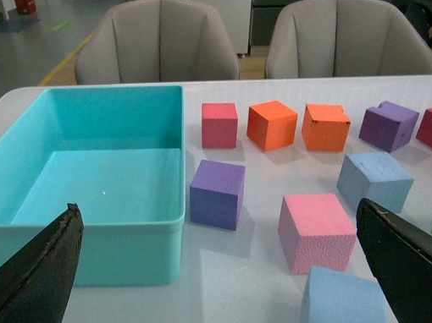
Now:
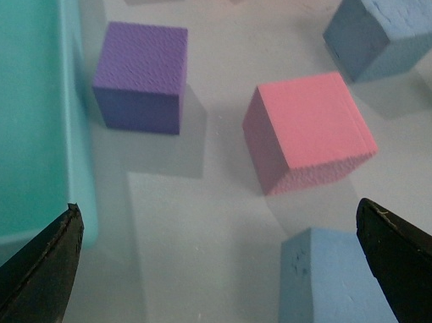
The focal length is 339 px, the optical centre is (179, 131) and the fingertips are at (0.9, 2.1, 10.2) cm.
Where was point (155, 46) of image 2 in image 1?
[226, 171]
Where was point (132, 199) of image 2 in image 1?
[202, 264]
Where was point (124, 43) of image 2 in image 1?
[209, 169]
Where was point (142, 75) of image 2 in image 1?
[218, 184]
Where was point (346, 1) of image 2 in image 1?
[345, 162]
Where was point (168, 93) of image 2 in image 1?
[232, 194]
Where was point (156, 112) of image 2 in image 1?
[223, 208]
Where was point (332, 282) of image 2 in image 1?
[322, 293]
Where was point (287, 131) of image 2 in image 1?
[299, 217]
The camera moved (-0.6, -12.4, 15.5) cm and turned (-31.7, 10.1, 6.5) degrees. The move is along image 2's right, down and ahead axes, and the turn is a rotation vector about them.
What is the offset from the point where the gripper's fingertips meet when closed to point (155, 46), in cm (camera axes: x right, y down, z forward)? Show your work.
Match in image 1: (226, 171)
Lens distortion: small
Without the rotation = (226, 171) rotated by (31.7, -10.1, -6.5) degrees = (159, -29)
Shift in y = -29 - 46 = -75 px
Pixels from centre = -29 - 131 = -160 px
Depth = (focal length * move down - pixels from centre * move ahead) / shift = (339 * (-12.4) - (-160) * 15.5) / (-75) = (-4203.6 - (-2480)) / (-75) = -1723.6 / (-75) = 23.0 cm
Right of the camera = (x - centre x) * depth / focal length = (155 - 179) * 23.0 / 339 = -1.6 cm
Down from the camera = (y - centre y) * depth / focal length = (46 - 131) * 23.0 / 339 = -5.8 cm
From the fingertips = (right, down, depth) - fingertips = (-1.6, -5.8, 23.0) - (0.9, 2.1, 10.2) = (-2.5, -7.9, 12.8) cm
Would the fingertips close on that exact spot? no
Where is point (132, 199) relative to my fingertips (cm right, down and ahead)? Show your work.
Match in image 1: (202, 264)
Lens distortion: small
Without the rotation = (202, 264) rotated by (31.7, -10.1, -6.5) degrees = (145, 70)
Shift in y = 70 - 199 = -129 px
Pixels from centre = 70 - 131 = -61 px
Depth = (focal length * move down - pixels from centre * move ahead) / shift = (339 * (-12.4) - (-61) * 15.5) / (-129) = (-4203.6 - (-945.5)) / (-129) = -3258.1 / (-129) = 25.3 cm
Right of the camera = (x - centre x) * depth / focal length = (132 - 179) * 25.3 / 339 = -3.5 cm
Down from the camera = (y - centre y) * depth / focal length = (199 - 131) * 25.3 / 339 = 5.1 cm
From the fingertips = (right, down, depth) - fingertips = (-3.5, 5.1, 25.3) - (0.9, 2.1, 10.2) = (-4.4, 3.0, 15.1) cm
Would the fingertips close on that exact spot? no
